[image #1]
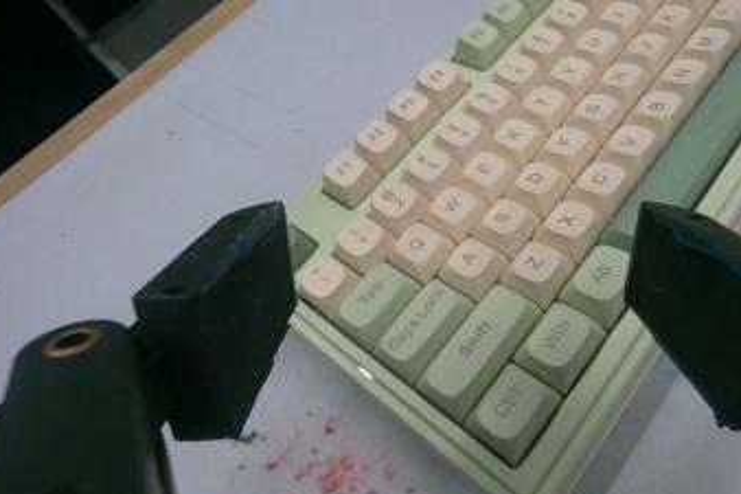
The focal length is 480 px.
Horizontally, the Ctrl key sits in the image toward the right.
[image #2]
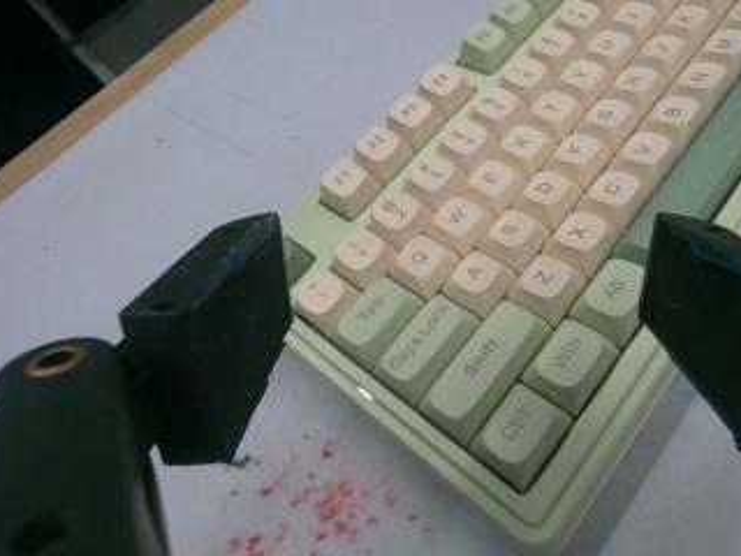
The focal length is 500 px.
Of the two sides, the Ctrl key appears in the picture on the right.
